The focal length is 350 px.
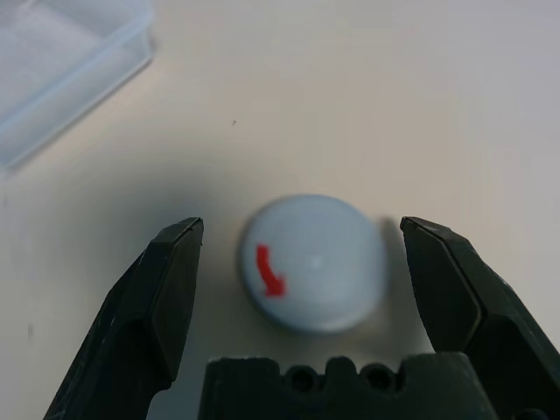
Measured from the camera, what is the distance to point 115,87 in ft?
0.571

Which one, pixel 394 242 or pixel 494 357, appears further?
pixel 394 242

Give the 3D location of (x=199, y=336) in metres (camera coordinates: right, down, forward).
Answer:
(-0.027, 0.046, 0.125)

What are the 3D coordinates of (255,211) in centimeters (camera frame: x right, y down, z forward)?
(-0.8, 0.1, 14.2)

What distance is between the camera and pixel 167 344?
0.270 ft

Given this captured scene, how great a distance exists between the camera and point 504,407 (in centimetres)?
7.2

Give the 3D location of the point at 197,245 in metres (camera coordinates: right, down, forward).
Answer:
(-0.026, 0.012, 0.115)

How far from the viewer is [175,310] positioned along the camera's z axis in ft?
0.296

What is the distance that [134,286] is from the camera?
3.18 inches

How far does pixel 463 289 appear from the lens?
8.3 centimetres

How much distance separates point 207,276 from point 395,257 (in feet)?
0.240

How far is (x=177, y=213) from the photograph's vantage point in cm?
14.1

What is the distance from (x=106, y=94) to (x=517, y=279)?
196 mm

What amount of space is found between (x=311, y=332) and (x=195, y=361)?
0.042 meters

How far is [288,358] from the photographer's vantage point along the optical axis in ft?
0.397

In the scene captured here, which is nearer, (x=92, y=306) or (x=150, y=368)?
(x=150, y=368)

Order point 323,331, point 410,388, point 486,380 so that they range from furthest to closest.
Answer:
point 323,331 > point 486,380 > point 410,388

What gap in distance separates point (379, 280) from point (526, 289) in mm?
51

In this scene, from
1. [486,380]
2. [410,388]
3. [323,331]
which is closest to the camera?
[410,388]

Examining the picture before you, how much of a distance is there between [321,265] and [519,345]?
6.6cm

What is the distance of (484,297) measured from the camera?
7.8cm

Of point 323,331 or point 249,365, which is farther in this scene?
point 323,331

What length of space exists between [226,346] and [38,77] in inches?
6.46
